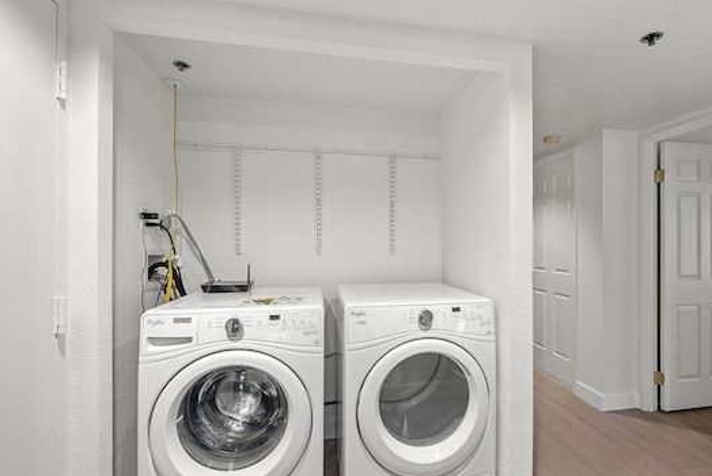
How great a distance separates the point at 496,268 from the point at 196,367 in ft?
4.37

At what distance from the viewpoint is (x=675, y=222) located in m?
2.60

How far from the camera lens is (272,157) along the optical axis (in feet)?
8.04

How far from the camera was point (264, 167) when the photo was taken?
2448mm

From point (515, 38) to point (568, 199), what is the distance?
2.00m

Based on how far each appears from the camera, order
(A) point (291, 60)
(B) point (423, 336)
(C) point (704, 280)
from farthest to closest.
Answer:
(C) point (704, 280) > (A) point (291, 60) > (B) point (423, 336)

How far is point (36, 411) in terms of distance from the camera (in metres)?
1.33

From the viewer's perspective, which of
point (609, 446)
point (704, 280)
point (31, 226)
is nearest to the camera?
point (31, 226)

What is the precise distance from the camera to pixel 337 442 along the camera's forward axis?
2092 millimetres

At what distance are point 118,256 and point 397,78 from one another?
1.57 meters

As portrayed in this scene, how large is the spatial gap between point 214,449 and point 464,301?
1209 mm

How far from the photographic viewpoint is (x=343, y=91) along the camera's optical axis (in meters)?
2.24

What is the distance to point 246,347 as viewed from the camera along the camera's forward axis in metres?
1.51

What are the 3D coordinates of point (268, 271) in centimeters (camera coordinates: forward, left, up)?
(244, 54, -21)

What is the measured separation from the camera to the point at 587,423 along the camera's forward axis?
2526 mm

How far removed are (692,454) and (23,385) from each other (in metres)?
3.26

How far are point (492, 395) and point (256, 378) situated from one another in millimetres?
1032

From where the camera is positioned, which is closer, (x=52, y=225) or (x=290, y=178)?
(x=52, y=225)

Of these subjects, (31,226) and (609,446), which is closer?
(31,226)

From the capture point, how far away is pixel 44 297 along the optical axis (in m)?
1.37

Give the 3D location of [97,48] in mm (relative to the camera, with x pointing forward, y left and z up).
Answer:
(1467, 935, 692)

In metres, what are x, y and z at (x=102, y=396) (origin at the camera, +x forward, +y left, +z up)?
(1.49, 0.93, -0.59)
